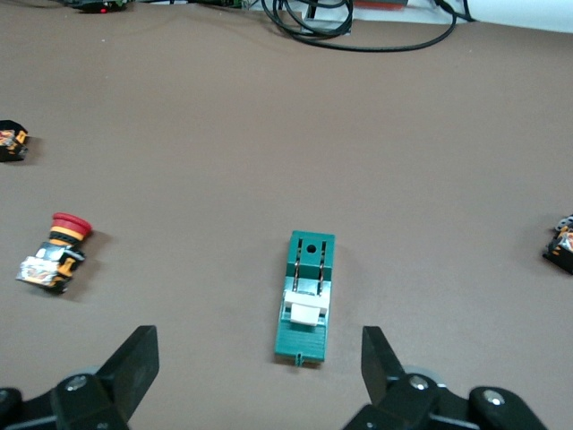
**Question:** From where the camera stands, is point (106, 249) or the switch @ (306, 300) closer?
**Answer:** the switch @ (306, 300)

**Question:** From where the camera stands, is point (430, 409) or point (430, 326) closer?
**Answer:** point (430, 409)

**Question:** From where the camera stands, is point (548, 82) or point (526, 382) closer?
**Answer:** point (526, 382)

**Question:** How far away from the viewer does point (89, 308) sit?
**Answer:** 13.4 inches

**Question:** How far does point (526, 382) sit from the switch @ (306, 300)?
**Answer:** 8.0 inches

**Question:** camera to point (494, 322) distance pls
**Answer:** 12.7 inches

